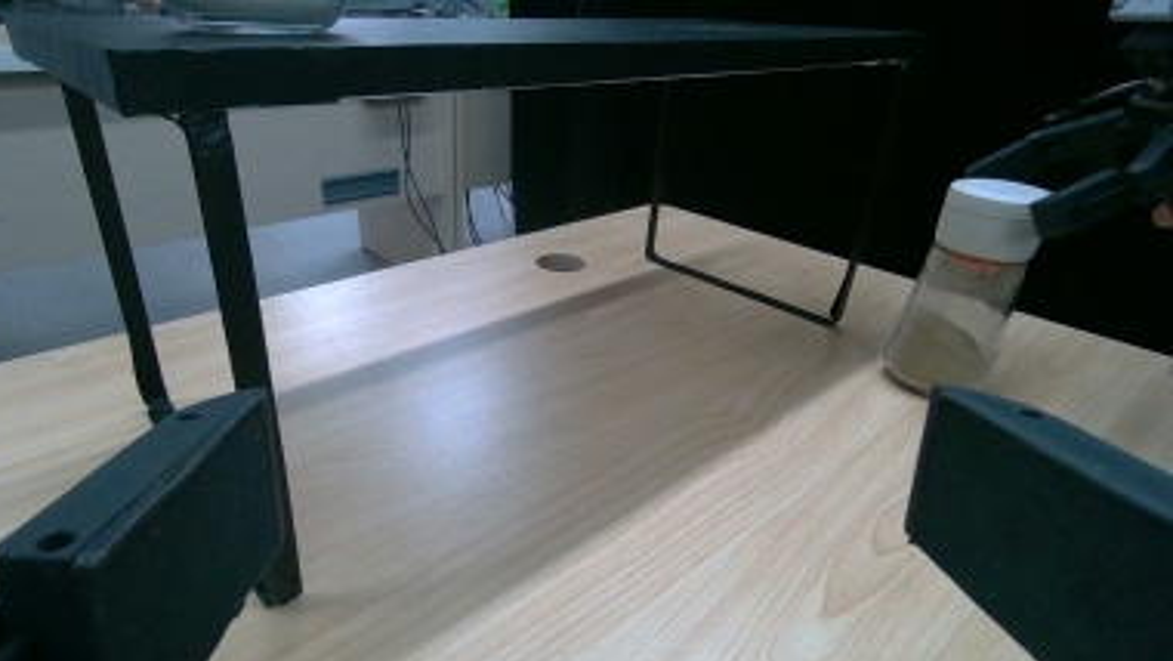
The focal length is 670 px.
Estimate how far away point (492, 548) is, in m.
0.407
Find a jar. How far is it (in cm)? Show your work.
Position in the image: (970, 285)
Endpoints: (928, 389), (1003, 180)
Size in the image = √((1003 − 928)² + (389 − 180)²) = 222 px
True size ≈ 17.3 cm
Depth = focal length × true size / size in the image = 670 × 17.3 / 222 = 52.2 cm
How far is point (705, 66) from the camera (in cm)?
38.9
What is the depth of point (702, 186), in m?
1.483
